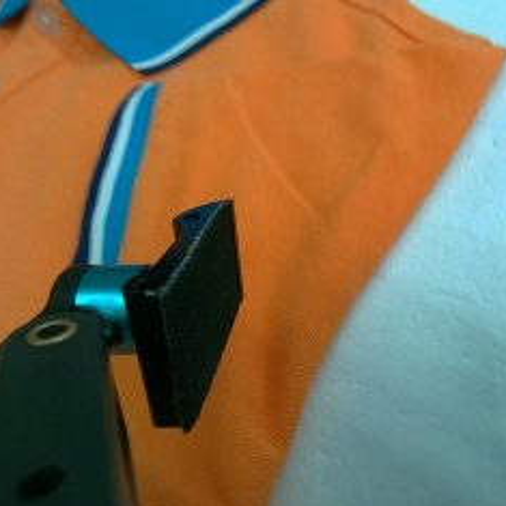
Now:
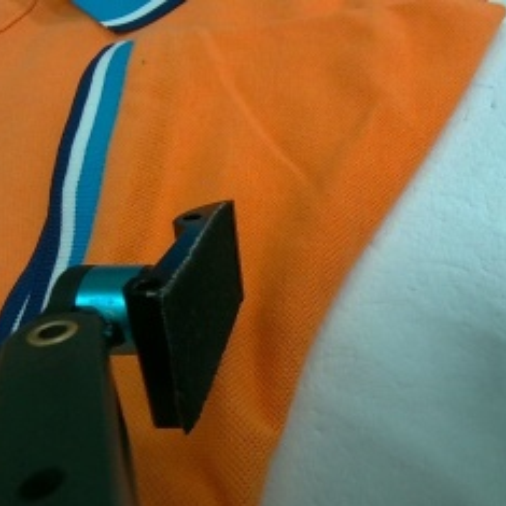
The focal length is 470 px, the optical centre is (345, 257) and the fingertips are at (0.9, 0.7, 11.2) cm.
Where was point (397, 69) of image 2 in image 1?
[403, 109]
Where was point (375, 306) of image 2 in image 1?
[379, 335]
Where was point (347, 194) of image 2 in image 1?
[354, 228]
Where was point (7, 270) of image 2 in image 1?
[39, 296]
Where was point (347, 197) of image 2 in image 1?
[354, 230]
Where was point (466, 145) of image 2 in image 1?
[468, 181]
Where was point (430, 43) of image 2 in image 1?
[435, 84]
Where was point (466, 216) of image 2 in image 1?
[467, 249]
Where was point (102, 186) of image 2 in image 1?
[128, 219]
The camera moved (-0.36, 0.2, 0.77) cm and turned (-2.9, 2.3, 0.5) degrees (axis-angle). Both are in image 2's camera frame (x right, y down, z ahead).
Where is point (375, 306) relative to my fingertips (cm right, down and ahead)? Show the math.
In image 1: (379, 335)
Lens distortion: small
Corrected for the turn = (379, 335) rotated by (2.9, -2.3, -0.5) degrees = (360, 310)
Shift in x = 360 − 375 = -15 px
Pixels from centre = 360 − 345 = 15 px
Depth = (focal length × move right − pixels from centre × move ahead) ÷ shift = (470 × (-0.36) − 15 × 0.77) ÷ (-15) = (-169.2 − 11.55) ÷ (-15) = -180.75 ÷ (-15) = 12.1 cm
Right of the camera = (x − centre x) × depth ÷ focal length = (375 − 345) × 12.1 ÷ 470 = 0.8 cm
Down from the camera = (y − centre y) × depth ÷ focal length = (306 − 257) × 12.1 ÷ 470 = 1.3 cm
Offset = (right, down, depth) − fingertips = (0.8, 1.3, 12.1) − (0.9, 0.7, 11.2) = (-0.1, 0.6, 0.9) cm
Would the fingertips close on that exact spot? maybe
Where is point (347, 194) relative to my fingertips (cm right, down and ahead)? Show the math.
In image 1: (354, 228)
Lens distortion: small
Corrected for the turn = (354, 228) rotated by (2.9, -2.3, -0.5) degrees = (335, 204)
Shift in x = 335 − 347 = -12 px
Pixels from centre = 335 − 345 = -10 px
Depth = (focal length × move right − pixels from centre × move ahead) ÷ shift = (470 × (-0.36) − (-10) × 0.77) ÷ (-12) = (-169.2 − (-7.7)) ÷ (-12) = -161.5 ÷ (-12) = 13.5 cm
Right of the camera = (x − centre x) × depth ÷ focal length = (347 − 345) × 13.5 ÷ 470 = 0.1 cm
Down from the camera = (y − centre y) × depth ÷ focal length = (194 − 257) × 13.5 ÷ 470 = -1.8 cm
Offset = (right, down, depth) − fingertips = (0.1, -1.8, 13.5) − (0.9, 0.7, 11.2) = (-0.8, -2.5, 2.3) cm
Would the fingertips close on that exact spot? no
